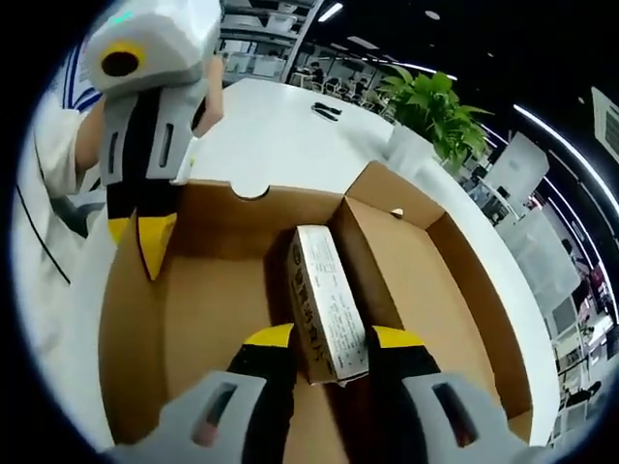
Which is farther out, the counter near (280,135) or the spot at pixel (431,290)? The counter near (280,135)
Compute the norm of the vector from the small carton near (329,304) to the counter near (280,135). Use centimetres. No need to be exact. 42 cm
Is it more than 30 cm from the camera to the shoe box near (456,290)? No
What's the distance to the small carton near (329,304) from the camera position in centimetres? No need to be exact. 12 cm
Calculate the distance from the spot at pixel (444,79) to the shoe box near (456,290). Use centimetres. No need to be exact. 53 cm
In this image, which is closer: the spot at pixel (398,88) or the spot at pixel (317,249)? The spot at pixel (317,249)
